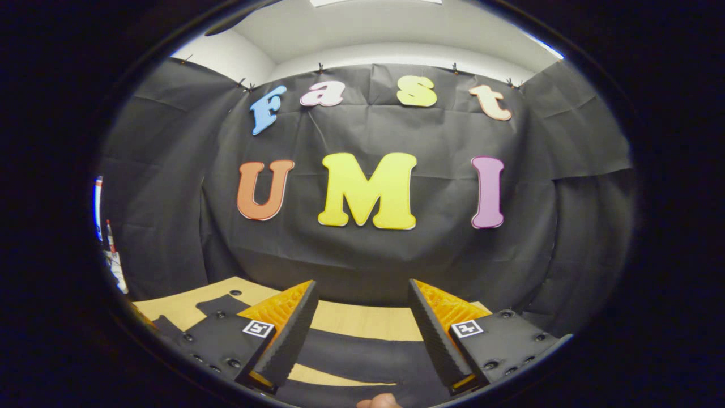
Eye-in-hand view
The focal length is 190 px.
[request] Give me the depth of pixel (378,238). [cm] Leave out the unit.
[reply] 64.5
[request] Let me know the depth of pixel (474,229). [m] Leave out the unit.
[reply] 0.612
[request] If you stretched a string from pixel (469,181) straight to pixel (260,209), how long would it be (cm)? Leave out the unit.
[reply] 85.7
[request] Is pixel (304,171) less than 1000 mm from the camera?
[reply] yes
